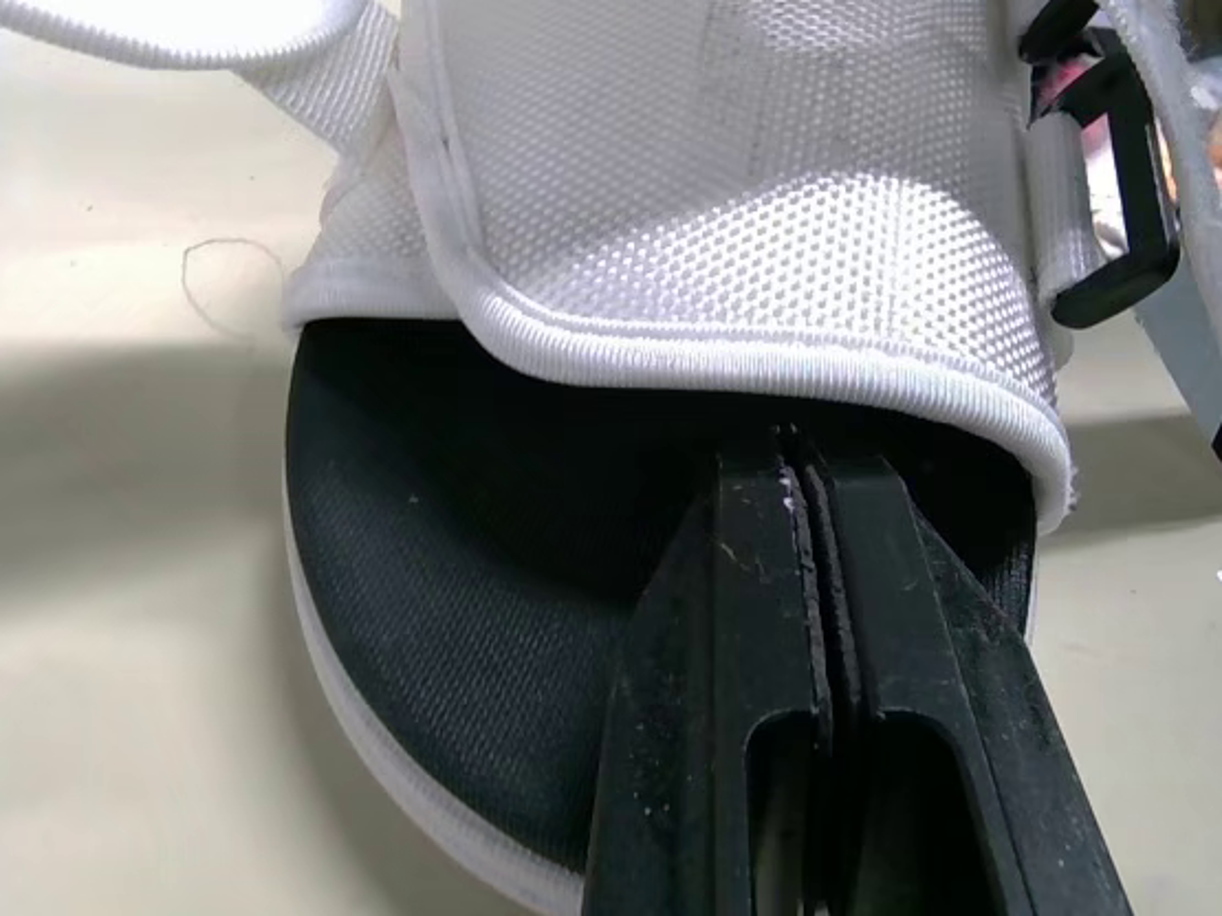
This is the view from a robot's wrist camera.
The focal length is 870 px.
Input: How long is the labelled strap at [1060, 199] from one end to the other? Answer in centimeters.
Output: 2.0 centimeters
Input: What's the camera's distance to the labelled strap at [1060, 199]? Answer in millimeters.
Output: 97 millimeters
